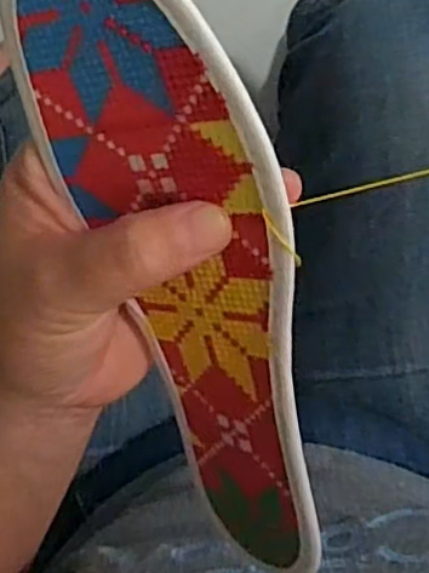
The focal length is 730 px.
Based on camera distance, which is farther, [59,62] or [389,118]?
[389,118]

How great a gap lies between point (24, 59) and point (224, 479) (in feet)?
0.523

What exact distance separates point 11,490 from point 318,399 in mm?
230

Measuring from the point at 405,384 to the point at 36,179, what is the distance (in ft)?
1.028

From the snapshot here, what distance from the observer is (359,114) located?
1.385 feet

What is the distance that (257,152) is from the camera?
17.8 cm

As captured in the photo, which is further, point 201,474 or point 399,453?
point 399,453

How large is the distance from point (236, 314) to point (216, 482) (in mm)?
82

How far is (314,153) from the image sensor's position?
45.4 cm

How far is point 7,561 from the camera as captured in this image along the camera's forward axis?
0.297 m

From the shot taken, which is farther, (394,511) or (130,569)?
(394,511)

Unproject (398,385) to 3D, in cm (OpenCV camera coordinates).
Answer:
(11.3, 6.0, 46.1)

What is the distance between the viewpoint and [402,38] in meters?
0.404

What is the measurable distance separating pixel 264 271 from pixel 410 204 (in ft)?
0.820

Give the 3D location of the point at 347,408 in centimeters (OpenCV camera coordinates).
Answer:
(8.1, 7.4, 45.7)

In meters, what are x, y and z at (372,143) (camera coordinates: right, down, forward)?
(0.091, -0.083, 0.421)

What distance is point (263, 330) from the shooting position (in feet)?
0.692

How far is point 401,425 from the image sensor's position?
460 millimetres

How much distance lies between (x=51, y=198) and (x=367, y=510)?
0.653 feet

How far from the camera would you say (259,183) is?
18.3 centimetres

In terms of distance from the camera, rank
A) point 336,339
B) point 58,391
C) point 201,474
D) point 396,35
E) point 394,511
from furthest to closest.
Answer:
point 336,339 > point 396,35 > point 394,511 > point 201,474 > point 58,391

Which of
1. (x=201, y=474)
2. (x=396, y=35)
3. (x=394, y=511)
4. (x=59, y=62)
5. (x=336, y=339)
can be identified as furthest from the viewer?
(x=336, y=339)

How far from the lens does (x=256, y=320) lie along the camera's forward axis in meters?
0.212
